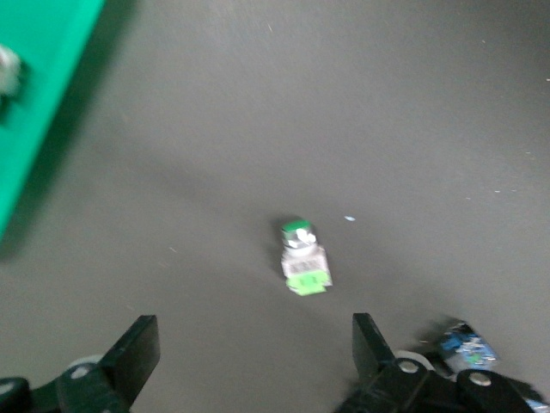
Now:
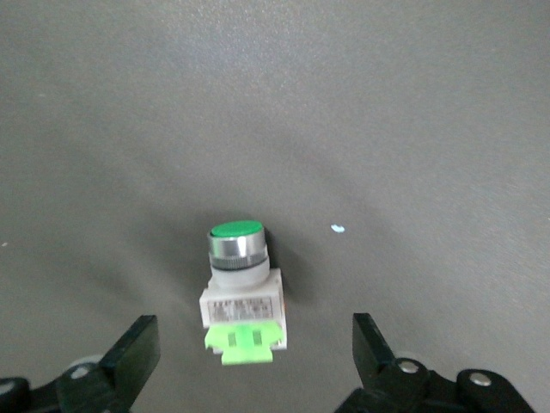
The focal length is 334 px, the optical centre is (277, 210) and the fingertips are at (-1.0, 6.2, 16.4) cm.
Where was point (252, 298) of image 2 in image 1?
[310, 260]
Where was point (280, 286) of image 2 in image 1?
[324, 253]
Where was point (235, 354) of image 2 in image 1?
[304, 289]
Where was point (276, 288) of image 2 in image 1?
[322, 255]
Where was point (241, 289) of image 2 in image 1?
[303, 256]
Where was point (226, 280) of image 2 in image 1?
[295, 253]
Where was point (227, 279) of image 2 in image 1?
[295, 252]
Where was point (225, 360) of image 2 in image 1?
[300, 293]
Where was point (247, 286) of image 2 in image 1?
[306, 255]
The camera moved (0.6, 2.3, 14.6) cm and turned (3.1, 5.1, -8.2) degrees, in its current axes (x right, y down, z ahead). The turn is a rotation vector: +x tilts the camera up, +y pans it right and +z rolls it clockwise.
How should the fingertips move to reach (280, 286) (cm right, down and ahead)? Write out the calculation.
Match in image 1: (324, 253)
Lens distortion: small, but there's too little parallax to triangulate reliably
Depth ≈ 15.9 cm
Right of the camera = (x - centre x) * depth / focal length = (280 - 277) * 15.9 / 334 = 0.1 cm
Down from the camera = (y - centre y) * depth / focal length = (286 - 210) * 15.9 / 334 = 3.6 cm
Offset = (right, down, depth) - fingertips = (0.1, 3.6, 15.9) - (-1.0, 6.2, 16.4) = (1.1, -2.6, -0.5) cm
Between the fingers? no
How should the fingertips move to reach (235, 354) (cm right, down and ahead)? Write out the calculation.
Match in image 1: (304, 289)
Lens distortion: small
Without the rotation = (304, 289) rotated by (-3.1, -5.1, 8.2) degrees = (261, 309)
Shift in y = 309 - 354 = -45 px
Pixels from centre = 309 - 210 = 99 px
Depth = (focal length * move down - pixels from centre * move ahead) / shift = (334 * 2.3 - 99 * 14.6) / (-45) = (768.2 - 1445.4) / (-45) = -677.2 / (-45) = 15.0 cm
Right of the camera = (x - centre x) * depth / focal length = (235 - 277) * 15.0 / 334 = -1.9 cm
Down from the camera = (y - centre y) * depth / focal length = (354 - 210) * 15.0 / 334 = 6.5 cm
Offset = (right, down, depth) - fingertips = (-1.9, 6.5, 15.0) - (-1.0, 6.2, 16.4) = (-0.9, 0.3, -1.4) cm
Between the fingers? yes
